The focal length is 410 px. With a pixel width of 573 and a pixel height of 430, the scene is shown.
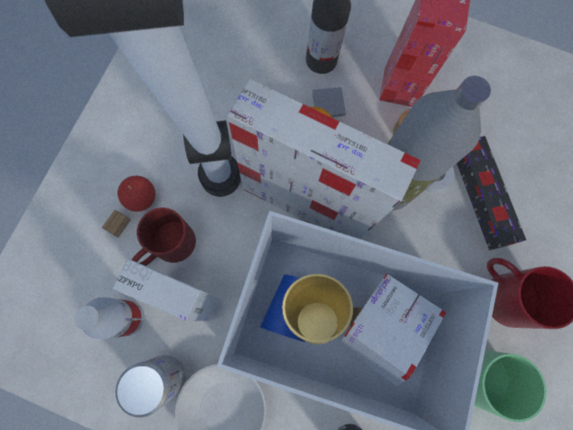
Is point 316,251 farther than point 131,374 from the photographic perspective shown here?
Yes

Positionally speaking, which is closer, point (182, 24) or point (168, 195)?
point (182, 24)

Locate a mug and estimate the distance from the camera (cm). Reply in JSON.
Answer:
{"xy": [510, 387], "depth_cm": 63.7}

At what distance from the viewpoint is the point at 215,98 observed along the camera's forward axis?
754 millimetres

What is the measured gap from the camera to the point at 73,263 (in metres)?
0.671

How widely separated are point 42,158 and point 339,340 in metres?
1.338

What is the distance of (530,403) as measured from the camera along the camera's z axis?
57.7 centimetres

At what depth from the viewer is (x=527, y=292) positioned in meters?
0.682

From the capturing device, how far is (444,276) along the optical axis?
55.2 cm

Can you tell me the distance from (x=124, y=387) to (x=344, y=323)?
292 mm

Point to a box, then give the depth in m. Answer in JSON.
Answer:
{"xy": [393, 330], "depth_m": 0.543}

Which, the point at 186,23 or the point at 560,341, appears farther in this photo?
the point at 186,23

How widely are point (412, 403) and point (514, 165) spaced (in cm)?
44.6

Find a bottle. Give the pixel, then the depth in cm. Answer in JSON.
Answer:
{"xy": [440, 132], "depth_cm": 46.5}

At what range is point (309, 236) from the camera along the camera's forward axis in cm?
57.8

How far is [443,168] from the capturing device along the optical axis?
1.701 feet

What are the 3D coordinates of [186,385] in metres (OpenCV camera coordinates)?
(-0.146, 0.250, 0.597)

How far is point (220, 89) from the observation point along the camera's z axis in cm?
75.8

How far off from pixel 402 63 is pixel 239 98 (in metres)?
0.321

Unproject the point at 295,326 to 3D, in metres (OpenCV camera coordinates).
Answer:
(0.012, 0.151, 0.554)
